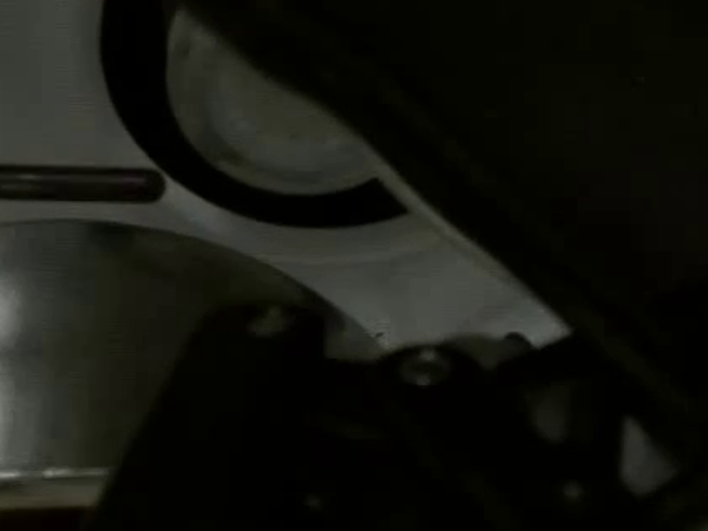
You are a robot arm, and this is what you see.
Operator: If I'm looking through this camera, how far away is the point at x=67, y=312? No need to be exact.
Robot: Around 188 mm.
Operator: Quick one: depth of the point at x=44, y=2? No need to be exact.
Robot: The point at x=44, y=2 sits about 259 mm away.
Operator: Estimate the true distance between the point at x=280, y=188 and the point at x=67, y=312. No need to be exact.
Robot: Best guess: 109 mm.
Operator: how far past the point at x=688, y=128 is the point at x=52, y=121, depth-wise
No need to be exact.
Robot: 68 mm farther.
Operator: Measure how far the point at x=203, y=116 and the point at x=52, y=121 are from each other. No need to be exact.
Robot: They're about 34 mm apart.
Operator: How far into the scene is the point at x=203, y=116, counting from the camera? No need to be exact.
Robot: 276 mm, roughly.
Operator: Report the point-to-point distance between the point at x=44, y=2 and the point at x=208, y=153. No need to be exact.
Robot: Roughly 48 mm.
